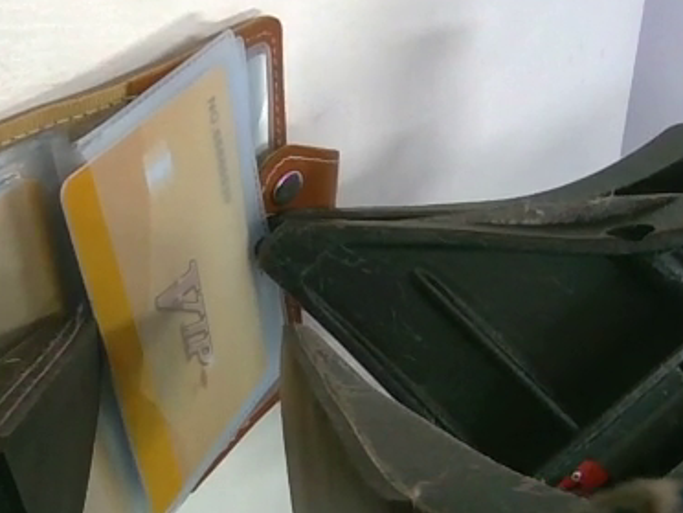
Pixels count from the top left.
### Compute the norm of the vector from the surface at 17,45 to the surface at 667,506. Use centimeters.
12.4 cm

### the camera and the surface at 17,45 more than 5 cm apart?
yes

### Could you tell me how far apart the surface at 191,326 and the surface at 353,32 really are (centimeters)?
10.8 cm

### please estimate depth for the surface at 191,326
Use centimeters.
17.2 cm

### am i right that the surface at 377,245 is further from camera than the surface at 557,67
no

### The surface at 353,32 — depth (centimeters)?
23.5 cm

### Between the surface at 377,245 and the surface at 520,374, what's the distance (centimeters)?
4.3 cm

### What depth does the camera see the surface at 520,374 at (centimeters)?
18.7 cm

